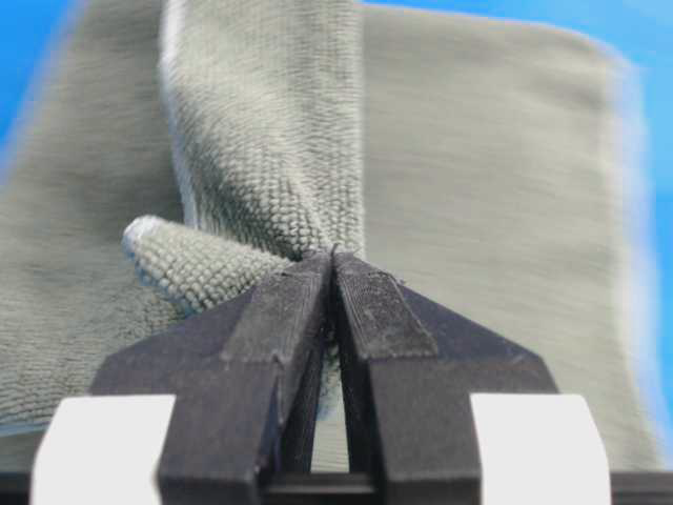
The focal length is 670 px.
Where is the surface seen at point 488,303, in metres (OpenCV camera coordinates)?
(0.066, 0.022, 0.270)

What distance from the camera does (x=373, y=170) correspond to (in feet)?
0.961

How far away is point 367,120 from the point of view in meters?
0.304

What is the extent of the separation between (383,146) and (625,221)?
0.115m

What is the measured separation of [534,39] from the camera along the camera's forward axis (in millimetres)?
339

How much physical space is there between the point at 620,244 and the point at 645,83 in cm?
10.2

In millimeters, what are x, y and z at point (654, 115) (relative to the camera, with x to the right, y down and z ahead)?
(166, -67, 335)

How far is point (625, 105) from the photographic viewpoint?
0.333 m

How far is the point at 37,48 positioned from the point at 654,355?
12.07 inches

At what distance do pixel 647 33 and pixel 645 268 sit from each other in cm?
14.9

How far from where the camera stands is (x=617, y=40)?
357mm

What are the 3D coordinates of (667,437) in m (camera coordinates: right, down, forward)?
(0.135, 0.075, 0.262)

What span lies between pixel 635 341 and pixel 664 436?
39 mm

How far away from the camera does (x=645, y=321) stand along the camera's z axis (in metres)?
0.283

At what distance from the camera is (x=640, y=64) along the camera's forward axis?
350 millimetres

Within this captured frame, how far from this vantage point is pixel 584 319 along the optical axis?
27.5 centimetres

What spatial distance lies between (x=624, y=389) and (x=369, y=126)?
15.4 centimetres

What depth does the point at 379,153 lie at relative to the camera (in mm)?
297
